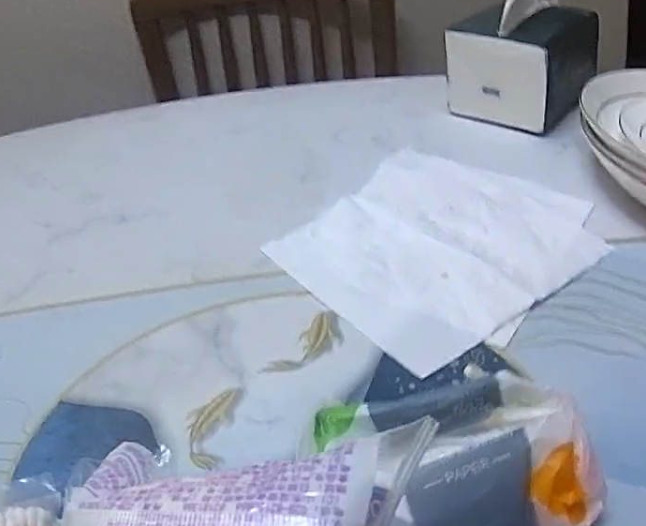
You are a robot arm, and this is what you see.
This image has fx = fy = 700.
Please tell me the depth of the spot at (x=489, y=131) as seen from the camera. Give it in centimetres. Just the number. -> 53.7
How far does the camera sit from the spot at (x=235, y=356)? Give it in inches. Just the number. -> 13.4
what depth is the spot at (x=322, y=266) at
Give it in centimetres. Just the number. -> 39.5
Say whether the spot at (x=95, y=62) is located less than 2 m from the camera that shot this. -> Yes.
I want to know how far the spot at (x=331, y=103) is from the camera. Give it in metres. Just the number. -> 0.603
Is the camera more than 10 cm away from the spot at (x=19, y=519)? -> Yes.
